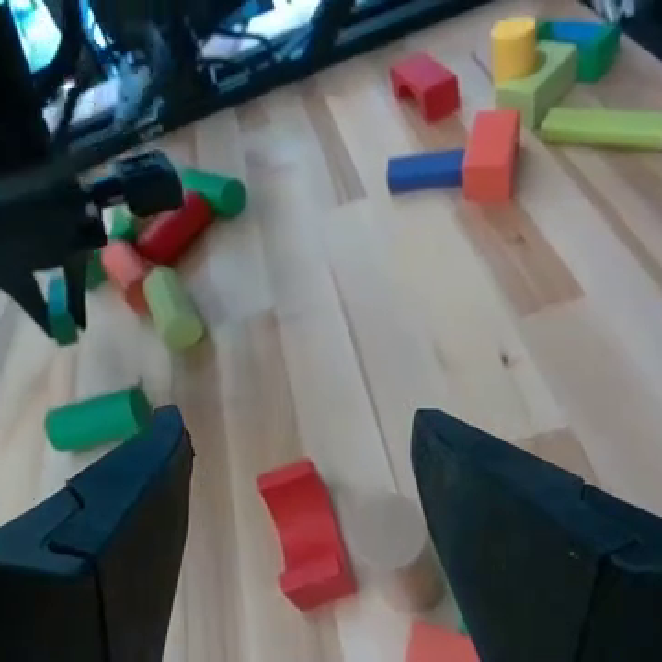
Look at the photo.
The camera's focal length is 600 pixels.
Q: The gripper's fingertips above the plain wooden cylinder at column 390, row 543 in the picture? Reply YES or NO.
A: YES
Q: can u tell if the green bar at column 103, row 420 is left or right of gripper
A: Left
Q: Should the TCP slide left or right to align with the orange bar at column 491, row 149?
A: Right
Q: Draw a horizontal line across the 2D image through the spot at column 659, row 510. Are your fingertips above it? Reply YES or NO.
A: YES
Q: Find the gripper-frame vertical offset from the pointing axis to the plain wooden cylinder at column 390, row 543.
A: Down 3.8 in
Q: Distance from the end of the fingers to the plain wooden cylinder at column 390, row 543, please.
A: 5.5 in
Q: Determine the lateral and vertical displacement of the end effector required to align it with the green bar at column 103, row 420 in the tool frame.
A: Left 3.9 in and down 4.7 in
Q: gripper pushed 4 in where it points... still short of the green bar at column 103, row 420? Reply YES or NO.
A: YES
